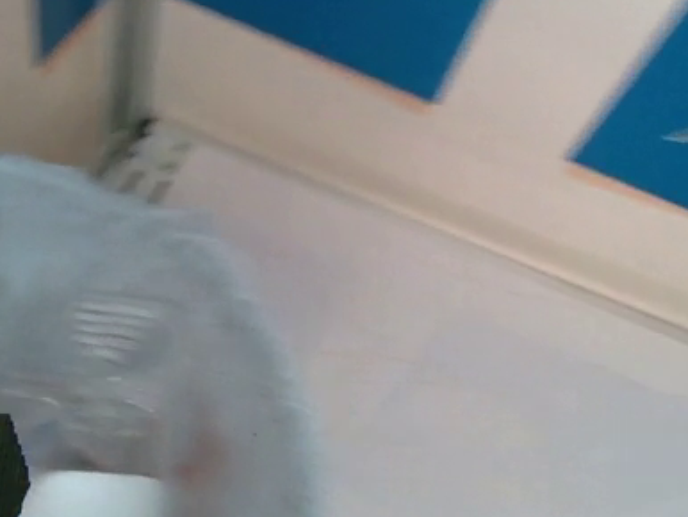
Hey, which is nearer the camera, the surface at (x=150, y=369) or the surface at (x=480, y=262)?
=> the surface at (x=150, y=369)
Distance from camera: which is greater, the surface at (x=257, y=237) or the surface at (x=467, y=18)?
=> the surface at (x=257, y=237)
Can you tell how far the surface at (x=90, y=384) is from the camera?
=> 32.2 cm
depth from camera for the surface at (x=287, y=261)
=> 62.1 cm
